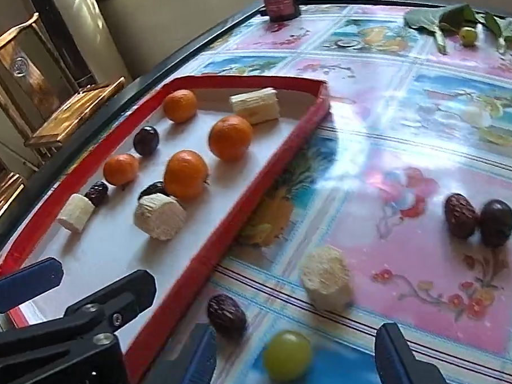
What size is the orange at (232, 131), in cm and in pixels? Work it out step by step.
True span ≈ 3.6 cm
Edge pixels: (219, 158), (240, 116)
Span in the image = √((240 − 219)² + (158 − 116)²) = 47 px
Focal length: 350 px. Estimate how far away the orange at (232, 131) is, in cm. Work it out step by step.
Distance from the camera = focal length × true span ÷ span in the image = 350 × 3.6 ÷ 47 = 26.8 cm
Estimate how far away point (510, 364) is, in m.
0.145
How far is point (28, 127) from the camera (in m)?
1.196
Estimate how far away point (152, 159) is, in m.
0.306
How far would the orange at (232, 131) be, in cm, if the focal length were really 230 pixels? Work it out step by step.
Distance from the camera = focal length × true span ÷ span in the image = 230 × 3.6 ÷ 47 = 17.6 cm
